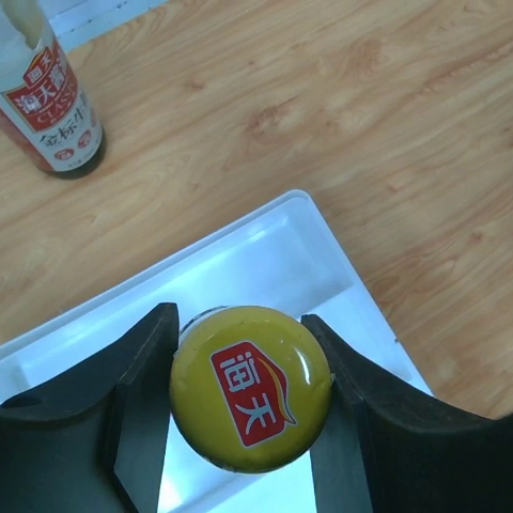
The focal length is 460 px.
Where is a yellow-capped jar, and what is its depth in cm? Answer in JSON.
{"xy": [250, 373], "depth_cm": 9.3}
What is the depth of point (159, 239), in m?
0.382
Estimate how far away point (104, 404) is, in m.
0.074
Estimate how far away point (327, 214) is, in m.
0.393
